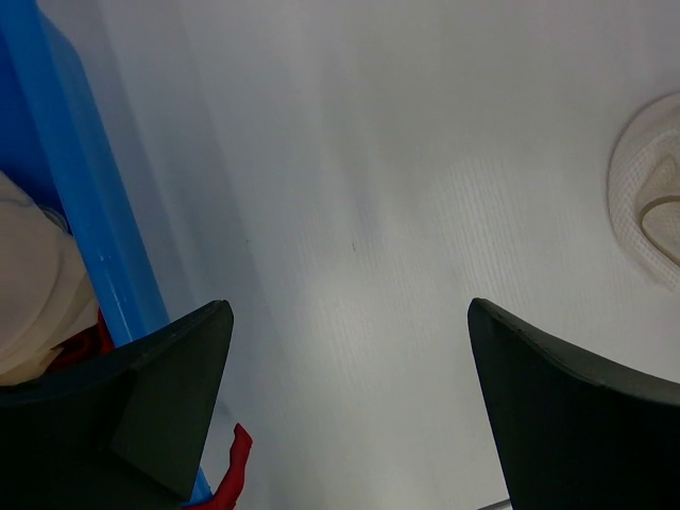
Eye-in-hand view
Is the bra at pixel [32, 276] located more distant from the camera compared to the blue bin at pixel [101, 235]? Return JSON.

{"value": true}

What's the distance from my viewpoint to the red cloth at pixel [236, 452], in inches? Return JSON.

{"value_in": 11}

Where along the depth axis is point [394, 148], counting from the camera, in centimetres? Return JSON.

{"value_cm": 34}

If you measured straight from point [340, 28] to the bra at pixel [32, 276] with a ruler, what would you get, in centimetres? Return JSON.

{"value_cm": 28}

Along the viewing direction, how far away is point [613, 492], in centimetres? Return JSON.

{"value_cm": 7}

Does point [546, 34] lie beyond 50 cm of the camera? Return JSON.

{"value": false}

